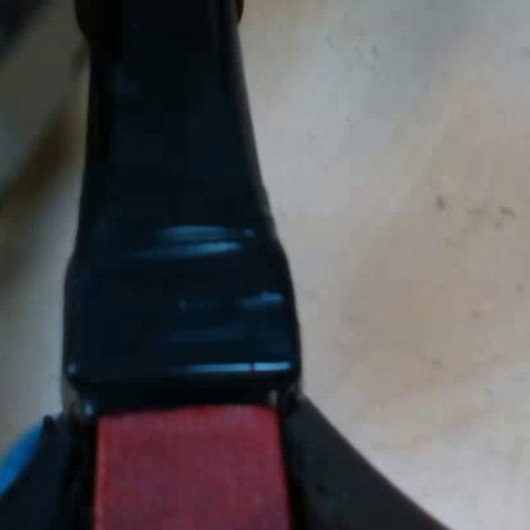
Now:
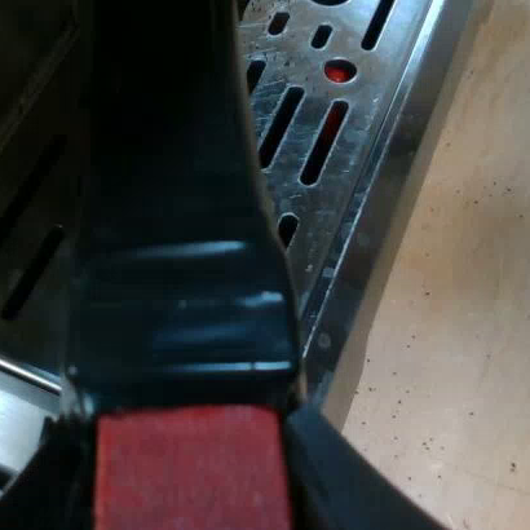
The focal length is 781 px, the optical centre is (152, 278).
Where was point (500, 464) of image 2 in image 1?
hidden
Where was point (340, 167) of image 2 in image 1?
out of view
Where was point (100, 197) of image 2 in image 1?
moved
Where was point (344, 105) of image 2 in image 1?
out of view
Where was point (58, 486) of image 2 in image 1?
on the gripper
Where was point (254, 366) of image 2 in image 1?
moved
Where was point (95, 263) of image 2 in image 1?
moved
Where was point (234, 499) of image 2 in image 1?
moved
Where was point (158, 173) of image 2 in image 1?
moved
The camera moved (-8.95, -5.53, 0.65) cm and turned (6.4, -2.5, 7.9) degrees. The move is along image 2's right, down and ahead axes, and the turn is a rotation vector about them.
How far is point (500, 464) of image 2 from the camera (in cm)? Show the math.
Match in image 1: hidden, so can't triangulate
Depth by eye ≈ 25.8 cm
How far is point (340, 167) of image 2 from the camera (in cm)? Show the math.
Match in image 1: out of view, so can't triangulate
Depth by eye ≈ 24.9 cm
